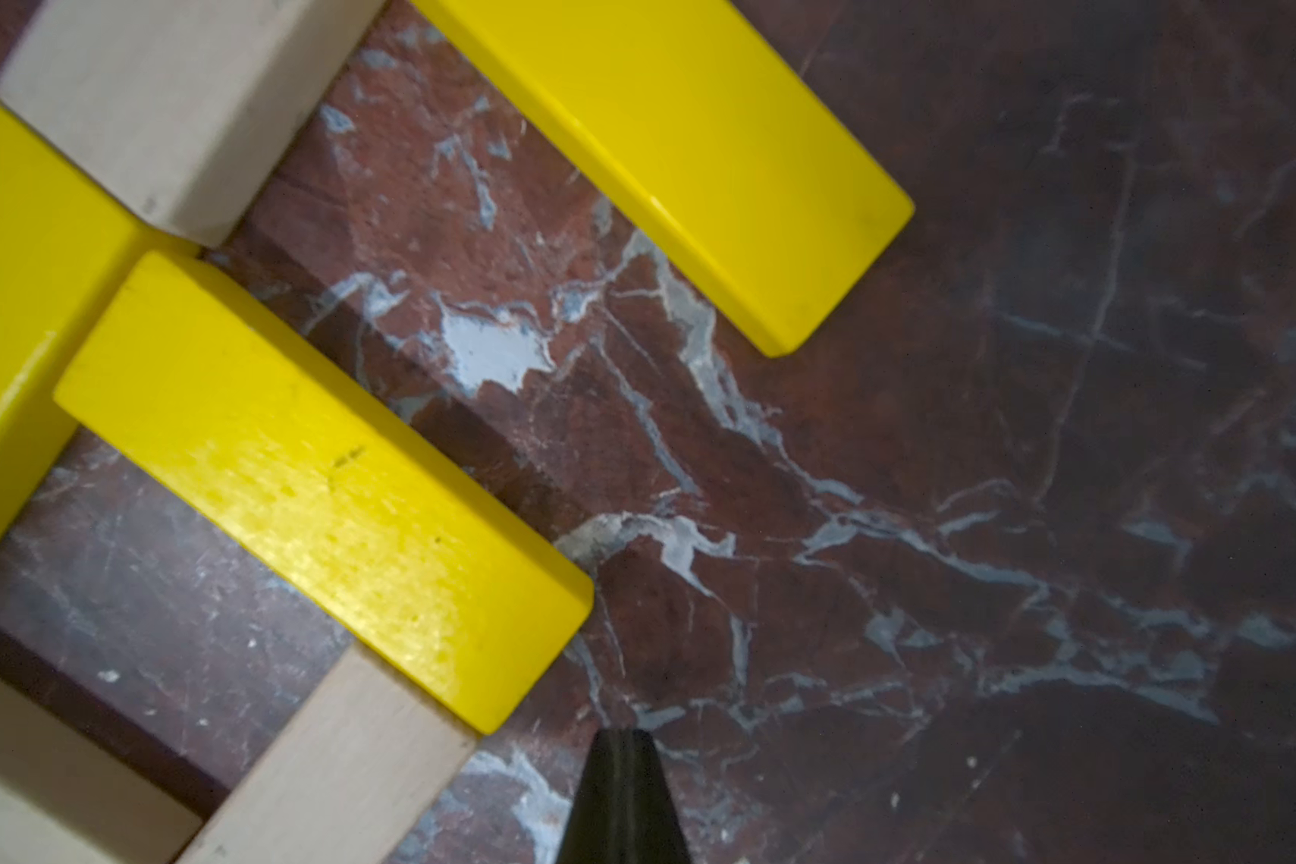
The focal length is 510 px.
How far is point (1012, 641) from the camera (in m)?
0.110
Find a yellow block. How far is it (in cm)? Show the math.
Location: (192, 377)
Edges: (106, 312), (552, 659)
Size in the image = √((552 - 106)² + (659 - 312)²) = 565 px
True size ≈ 9.0 cm
Depth = focal length × true size / size in the image = 510 × 9.0 / 565 = 8.1 cm
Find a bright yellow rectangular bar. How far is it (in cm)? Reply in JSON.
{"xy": [657, 89], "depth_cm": 8.0}
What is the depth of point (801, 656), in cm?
10.9
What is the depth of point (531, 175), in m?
0.095
